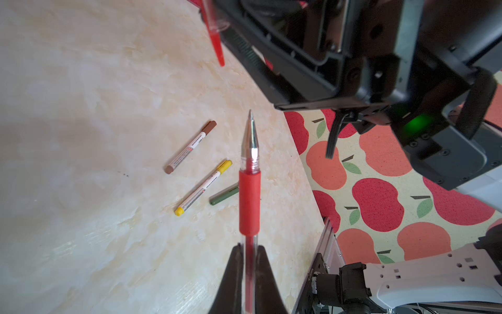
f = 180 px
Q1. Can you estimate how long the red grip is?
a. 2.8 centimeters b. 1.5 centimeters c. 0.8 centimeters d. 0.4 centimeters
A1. a

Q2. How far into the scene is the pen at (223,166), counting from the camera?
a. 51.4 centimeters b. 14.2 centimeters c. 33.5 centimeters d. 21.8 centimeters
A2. c

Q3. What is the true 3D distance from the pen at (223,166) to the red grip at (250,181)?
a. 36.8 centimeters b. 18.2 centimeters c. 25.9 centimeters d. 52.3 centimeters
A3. c

